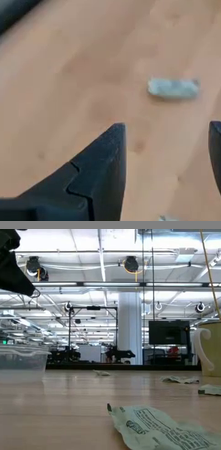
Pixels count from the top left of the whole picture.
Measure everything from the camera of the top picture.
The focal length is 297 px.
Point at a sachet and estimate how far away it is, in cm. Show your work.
Position in the image: (172, 88)
Opposite edges: (147, 88), (199, 89)
Span in the image = sqrt((199 - 147)^2 + (89 - 88)^2) = 52 px
Physical span: about 6.0 cm
Depth = focal length * physical span / span in the image = 297 * 6.0 / 52 = 34.3 cm
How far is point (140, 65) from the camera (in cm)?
37.4
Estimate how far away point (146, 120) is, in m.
0.321
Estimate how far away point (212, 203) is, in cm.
26.2
